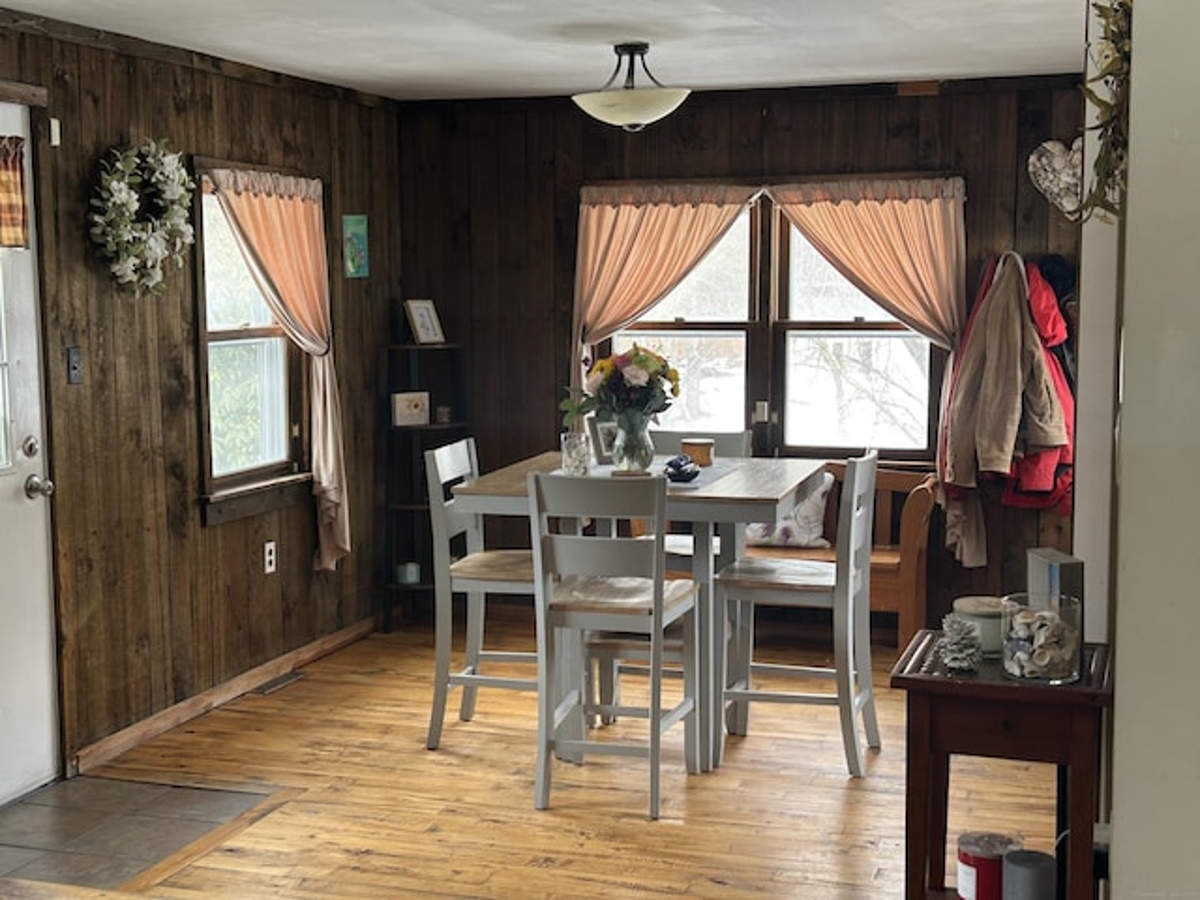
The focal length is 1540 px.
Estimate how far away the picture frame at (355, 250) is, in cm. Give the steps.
Endpoints: (354, 213), (356, 278)
True size ≈ 27.9 cm
Size in pixels = √((356 - 354)² + (278 - 213)²) = 65 px
Distance = focal length · true size / size in pixels = 1540 · 27.9 / 65 = 661.0 cm
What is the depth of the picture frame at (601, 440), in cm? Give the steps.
Endpoints: (599, 418), (599, 465)
True size ≈ 16.8 cm
Size in pixels = 465 - 418 = 47 px
Distance = focal length · true size / size in pixels = 1540 · 16.8 / 47 = 550.5 cm
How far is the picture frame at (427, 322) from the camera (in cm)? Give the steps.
Endpoints: (417, 299), (431, 344)
True size ≈ 21.0 cm
Size in pixels = √((431 - 417)² + (344 - 299)²) = 47 px
Distance = focal length · true size / size in pixels = 1540 · 21.0 / 47 = 688.1 cm
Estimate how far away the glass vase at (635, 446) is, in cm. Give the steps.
Endpoints: (633, 412), (633, 473)
True size ≈ 20.0 cm
Size in pixels = 473 - 412 = 61 px
Distance = focal length · true size / size in pixels = 1540 · 20.0 / 61 = 504.9 cm
